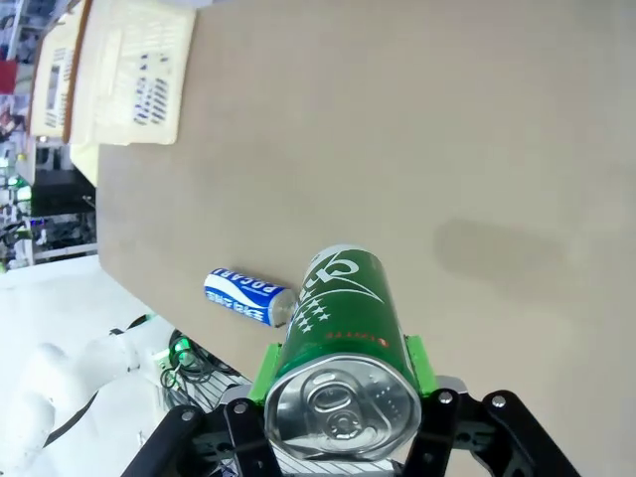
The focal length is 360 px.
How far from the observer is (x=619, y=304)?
0.212 m

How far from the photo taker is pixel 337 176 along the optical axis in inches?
14.36

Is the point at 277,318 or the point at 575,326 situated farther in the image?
the point at 277,318

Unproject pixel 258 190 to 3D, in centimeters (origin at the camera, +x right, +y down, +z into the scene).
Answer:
(-6.4, -7.3, 43.6)

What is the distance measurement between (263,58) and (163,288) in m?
0.436

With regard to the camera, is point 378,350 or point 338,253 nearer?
point 378,350

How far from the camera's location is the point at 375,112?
0.325 metres

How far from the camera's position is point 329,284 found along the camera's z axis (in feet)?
0.443

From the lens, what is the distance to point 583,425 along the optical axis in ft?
0.777

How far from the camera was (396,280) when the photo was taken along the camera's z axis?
0.344m

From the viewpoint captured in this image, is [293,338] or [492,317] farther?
[492,317]

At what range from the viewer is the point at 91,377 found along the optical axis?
26.80 inches

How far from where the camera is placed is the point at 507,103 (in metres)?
0.248

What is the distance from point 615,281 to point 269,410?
0.922 feet

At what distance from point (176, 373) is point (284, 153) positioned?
24.37 inches

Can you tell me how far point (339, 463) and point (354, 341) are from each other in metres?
0.039

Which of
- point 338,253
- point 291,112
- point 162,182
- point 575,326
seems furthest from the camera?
point 162,182

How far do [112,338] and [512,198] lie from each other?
86.5 centimetres

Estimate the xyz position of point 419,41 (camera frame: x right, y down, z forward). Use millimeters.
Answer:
(98, -189, 281)

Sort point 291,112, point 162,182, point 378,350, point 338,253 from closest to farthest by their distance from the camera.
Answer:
point 378,350 < point 338,253 < point 291,112 < point 162,182

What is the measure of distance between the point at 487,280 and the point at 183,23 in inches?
19.61

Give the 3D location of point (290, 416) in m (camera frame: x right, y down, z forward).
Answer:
(-0.006, 0.047, 0.095)

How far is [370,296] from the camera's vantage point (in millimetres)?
124
